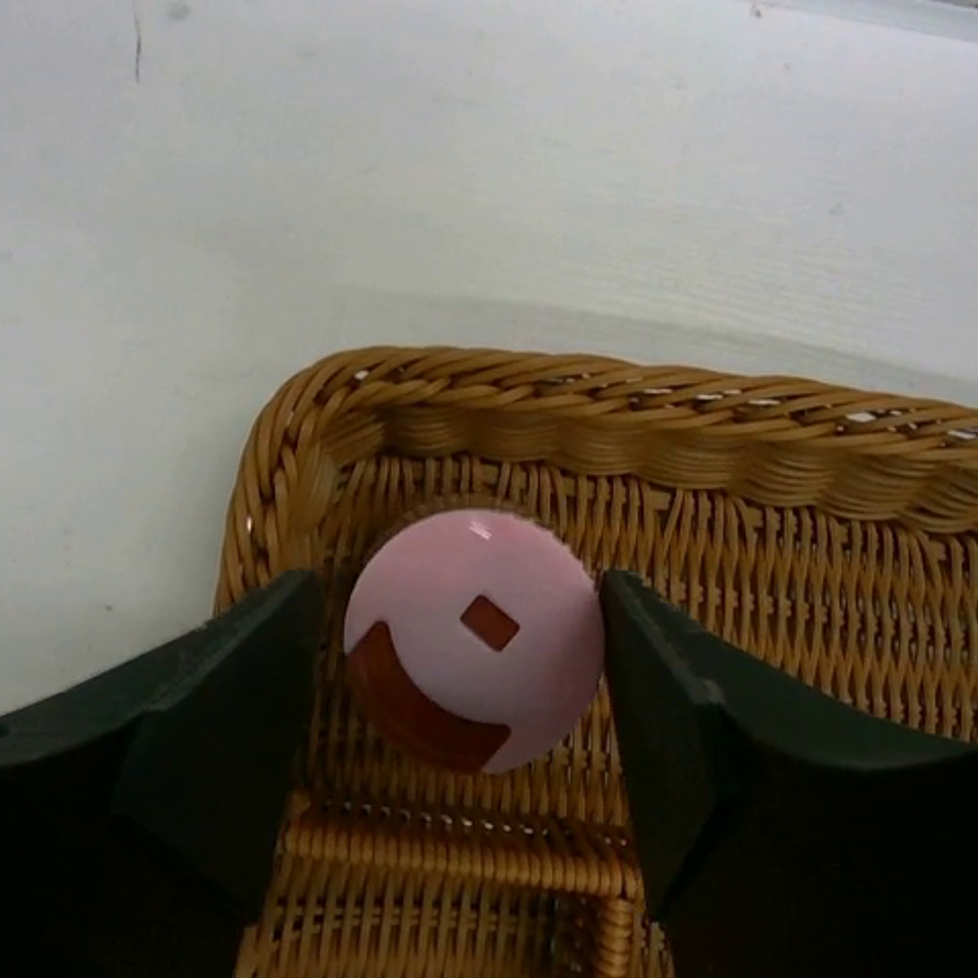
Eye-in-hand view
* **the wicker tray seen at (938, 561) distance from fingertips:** 191 mm
